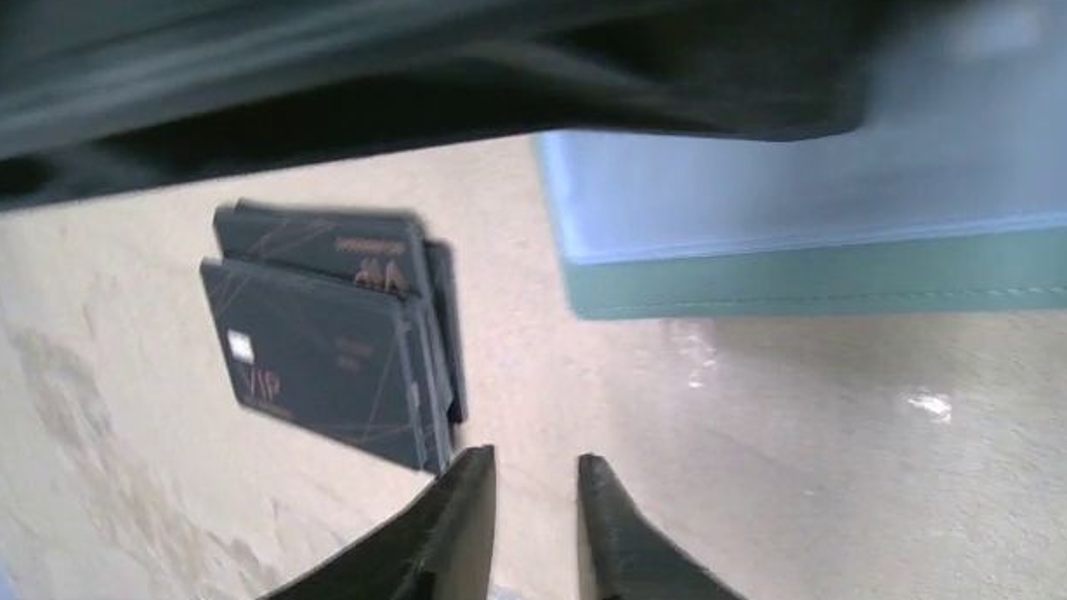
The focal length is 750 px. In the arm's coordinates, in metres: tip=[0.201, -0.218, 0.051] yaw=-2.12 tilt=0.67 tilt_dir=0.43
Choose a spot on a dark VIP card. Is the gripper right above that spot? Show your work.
Dark VIP card: at (316, 347)
Spot straight below the gripper: (635, 375)
Error right in the picture ≈ -0.100 m
Error up in the picture ≈ -0.017 m (as if seen from straight overhead; perspective puts the point's pixel above the landing spot)
Picture right, in the arm's axes = (cos(yaw), sin(yaw)) = (cos(-2.12), sin(-2.12)) = (-0.522, -0.853)
Picture up, in the arm's axes = (-sin(yaw), cos(yaw)) = (0.853, -0.522)
Move = error right × picture right + error up × picture up = -0.100 × (-0.522, -0.853) + (-0.017) × (0.853, -0.522) = (0.038, 0.094) m
New position = tip + move = (0.201, -0.218) + (0.038, 0.094) = (0.239, -0.124) m
Length of the move = √(0.038² + 0.094²) = 0.101 m
Lined up (within 0.02 m)? 0.101 ≥ 0.02, so no
